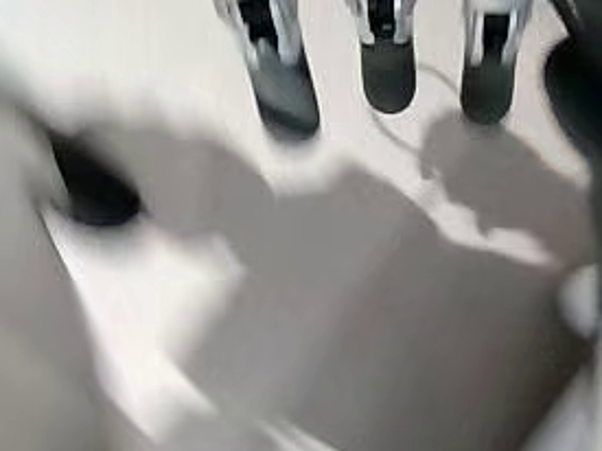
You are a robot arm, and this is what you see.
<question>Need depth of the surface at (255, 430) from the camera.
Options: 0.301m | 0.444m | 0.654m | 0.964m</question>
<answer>0.654m</answer>
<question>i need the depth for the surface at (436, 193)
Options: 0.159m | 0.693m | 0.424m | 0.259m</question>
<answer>0.693m</answer>
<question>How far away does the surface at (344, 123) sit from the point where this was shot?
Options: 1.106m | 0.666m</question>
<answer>0.666m</answer>
